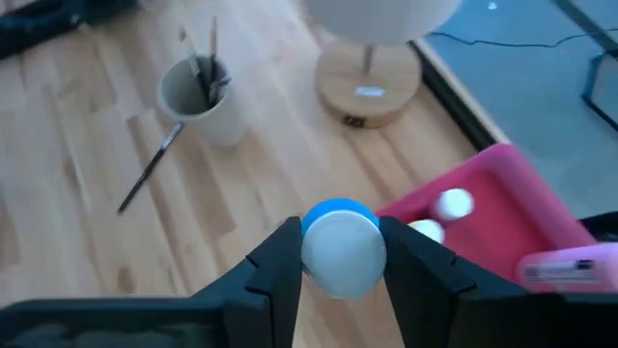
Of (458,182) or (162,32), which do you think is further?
(162,32)

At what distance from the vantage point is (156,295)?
37.6 centimetres

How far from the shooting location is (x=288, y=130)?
435mm

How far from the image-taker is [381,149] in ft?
1.36

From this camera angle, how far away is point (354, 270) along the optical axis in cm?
9.3

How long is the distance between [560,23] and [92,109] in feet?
6.31

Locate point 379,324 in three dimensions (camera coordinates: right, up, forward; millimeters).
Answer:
(73, -169, 349)

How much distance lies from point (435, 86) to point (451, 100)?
2.9cm

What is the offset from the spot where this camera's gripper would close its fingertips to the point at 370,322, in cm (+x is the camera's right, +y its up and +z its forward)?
(5.2, -14.9, 24.1)

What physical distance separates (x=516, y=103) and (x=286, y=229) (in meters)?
1.58

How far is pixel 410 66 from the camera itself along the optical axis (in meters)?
0.41

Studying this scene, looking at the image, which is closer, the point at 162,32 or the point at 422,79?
the point at 422,79

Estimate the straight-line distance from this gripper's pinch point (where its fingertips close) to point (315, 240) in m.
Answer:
0.02

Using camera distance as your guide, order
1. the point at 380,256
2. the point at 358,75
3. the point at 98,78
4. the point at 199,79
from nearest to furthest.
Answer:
the point at 380,256 < the point at 199,79 < the point at 358,75 < the point at 98,78

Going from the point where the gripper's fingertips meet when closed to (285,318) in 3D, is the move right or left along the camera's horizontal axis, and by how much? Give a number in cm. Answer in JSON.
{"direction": "left", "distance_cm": 1.7}

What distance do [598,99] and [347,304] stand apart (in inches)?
63.63

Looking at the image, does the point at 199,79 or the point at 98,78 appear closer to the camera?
the point at 199,79

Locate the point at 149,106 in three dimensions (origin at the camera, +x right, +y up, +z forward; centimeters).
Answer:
(-24.8, 10.0, 46.4)

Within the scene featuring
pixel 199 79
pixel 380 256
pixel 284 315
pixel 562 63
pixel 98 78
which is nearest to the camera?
pixel 284 315

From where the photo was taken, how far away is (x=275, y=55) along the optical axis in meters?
0.48

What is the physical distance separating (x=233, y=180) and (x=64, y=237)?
23.6 cm

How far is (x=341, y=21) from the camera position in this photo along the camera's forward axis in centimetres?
25.3

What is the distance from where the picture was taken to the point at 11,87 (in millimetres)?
495

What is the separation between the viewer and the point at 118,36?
514 mm

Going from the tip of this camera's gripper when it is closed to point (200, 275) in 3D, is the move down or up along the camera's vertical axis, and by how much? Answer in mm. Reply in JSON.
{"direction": "down", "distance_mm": 107}

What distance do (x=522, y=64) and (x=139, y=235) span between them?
65.64 inches

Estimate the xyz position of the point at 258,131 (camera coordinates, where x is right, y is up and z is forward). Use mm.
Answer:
(-79, 58, 438)
